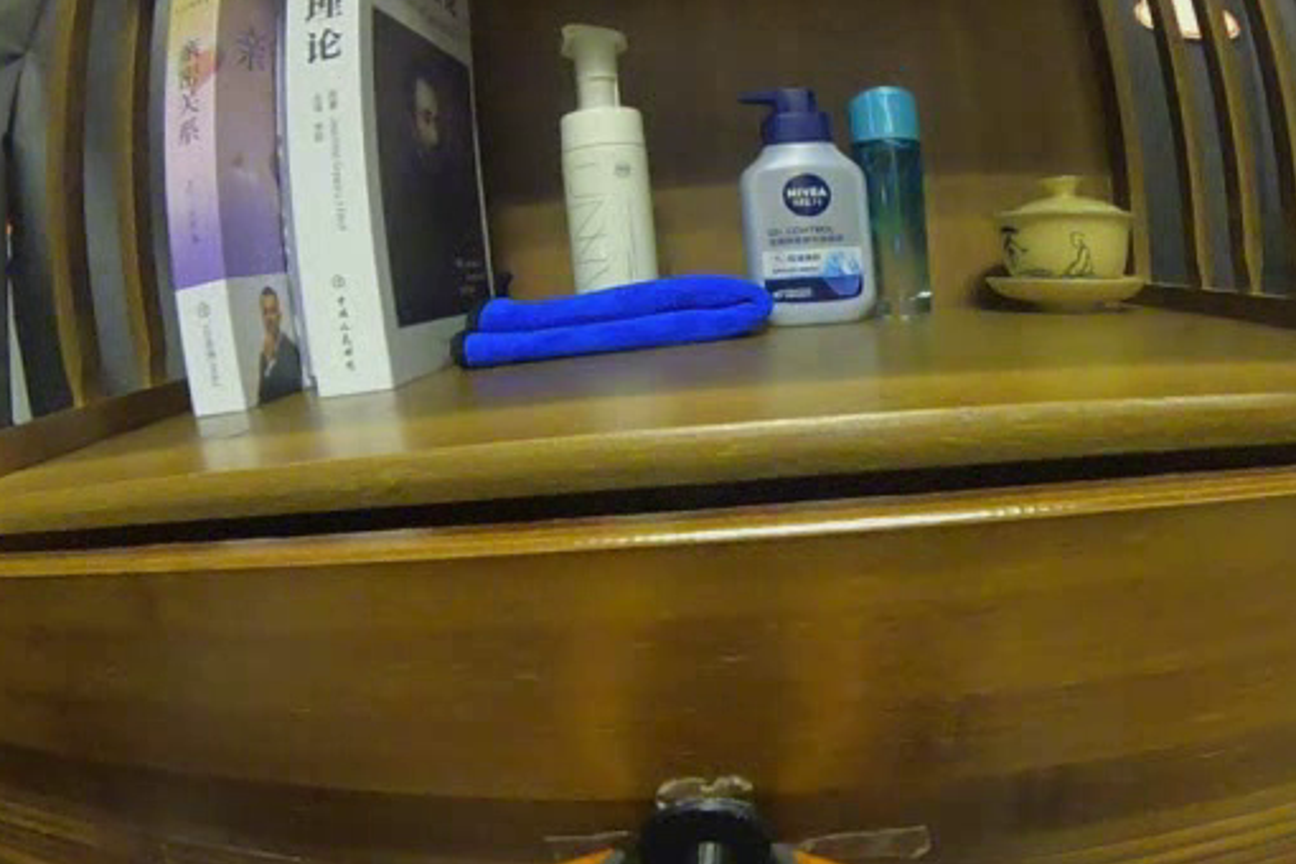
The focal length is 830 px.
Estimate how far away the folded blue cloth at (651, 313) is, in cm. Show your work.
Physical size ≈ 13.9 cm
Opposite edges: (461, 336), (771, 300)
Size in the image = sqrt((771 - 461)^2 + (336 - 300)^2) = 312 px
Depth = focal length * physical size / size in the image = 830 * 13.9 / 312 = 37.0 cm
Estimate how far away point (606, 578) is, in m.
0.149
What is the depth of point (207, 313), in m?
0.299
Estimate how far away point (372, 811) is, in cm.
17.1
